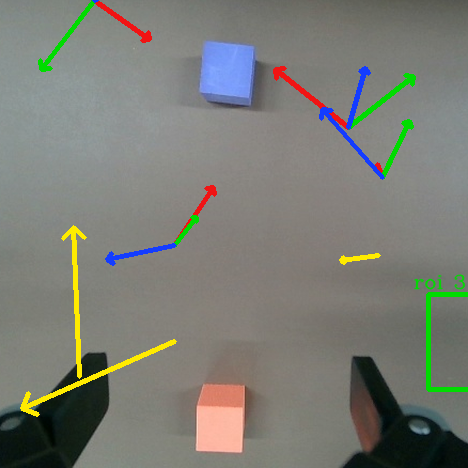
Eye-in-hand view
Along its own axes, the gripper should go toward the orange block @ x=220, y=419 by 4 cm to the left and 25 cm down.
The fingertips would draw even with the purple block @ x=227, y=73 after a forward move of 34 cm.
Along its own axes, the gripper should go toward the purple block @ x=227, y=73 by 2 cm to the left and 19 cm up.
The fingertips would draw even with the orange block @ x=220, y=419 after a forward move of 34 cm.
